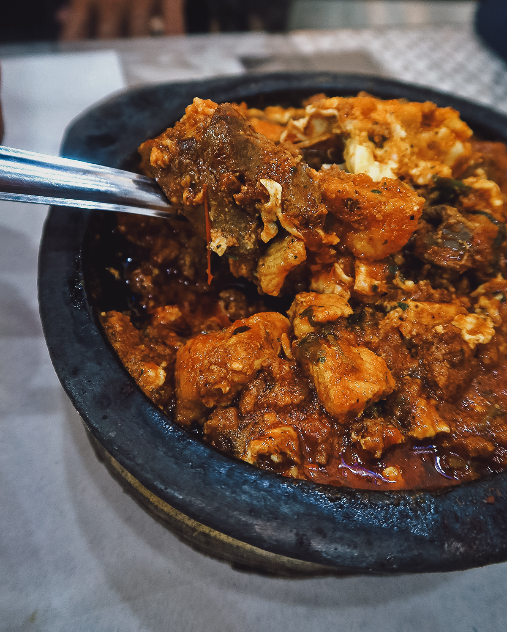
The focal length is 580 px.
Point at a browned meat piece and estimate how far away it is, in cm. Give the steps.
Pixel: (234, 180)
Edges: (160, 134), (333, 240)
Size in the image = √((333 − 160)² + (240 − 134)²) = 203 px
Actual size ≈ 5.3 cm
Depth = focal length × actual size / size in the image = 580 × 5.3 / 203 = 15.1 cm
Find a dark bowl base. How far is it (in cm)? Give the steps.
Pixel: (206, 534)
Edges: (83, 424), (343, 575)
Size in the image = √((343 − 83)² + (575 − 424)²) = 301 px
Actual size ≈ 8.2 cm
Depth = focal length × actual size / size in the image = 580 × 8.2 / 301 = 15.8 cm
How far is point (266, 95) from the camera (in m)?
0.219
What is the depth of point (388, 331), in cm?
15.6
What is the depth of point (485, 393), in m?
0.155
